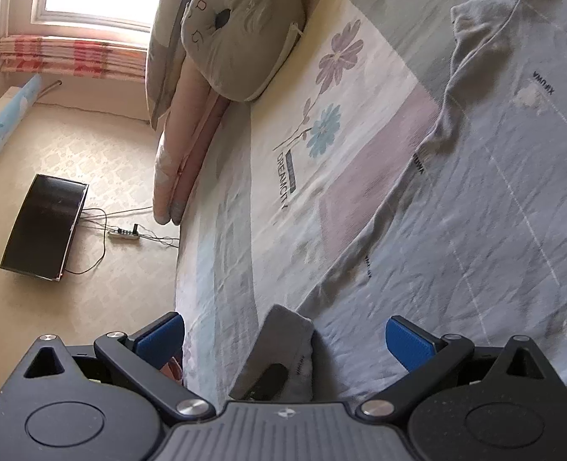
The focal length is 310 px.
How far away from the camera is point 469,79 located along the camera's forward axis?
162mm

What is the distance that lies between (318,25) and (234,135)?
378 millimetres

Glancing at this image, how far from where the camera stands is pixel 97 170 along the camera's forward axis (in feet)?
6.53

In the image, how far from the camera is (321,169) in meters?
0.35

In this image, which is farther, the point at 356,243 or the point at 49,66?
the point at 49,66

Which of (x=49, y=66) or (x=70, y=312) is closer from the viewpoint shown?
(x=70, y=312)

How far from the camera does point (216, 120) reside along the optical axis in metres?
0.96

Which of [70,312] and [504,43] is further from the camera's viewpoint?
[70,312]

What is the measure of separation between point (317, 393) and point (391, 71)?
11.98 inches

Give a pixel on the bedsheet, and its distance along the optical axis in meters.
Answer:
(297, 156), 0.409 meters

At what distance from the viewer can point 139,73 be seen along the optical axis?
2.20m

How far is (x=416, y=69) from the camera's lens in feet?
0.74

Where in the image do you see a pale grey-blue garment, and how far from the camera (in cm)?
(528, 207), 12.6 cm

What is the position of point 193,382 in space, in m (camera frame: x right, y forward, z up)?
(-0.239, 0.737, -0.398)

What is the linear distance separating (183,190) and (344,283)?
3.605ft

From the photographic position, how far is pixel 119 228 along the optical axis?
5.921 ft

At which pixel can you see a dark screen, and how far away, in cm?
(44, 228), 149.4 cm

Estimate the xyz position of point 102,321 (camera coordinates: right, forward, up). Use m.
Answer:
(-1.019, 1.505, -0.496)

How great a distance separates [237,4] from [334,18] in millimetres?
255

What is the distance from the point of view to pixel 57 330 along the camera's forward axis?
4.391 ft
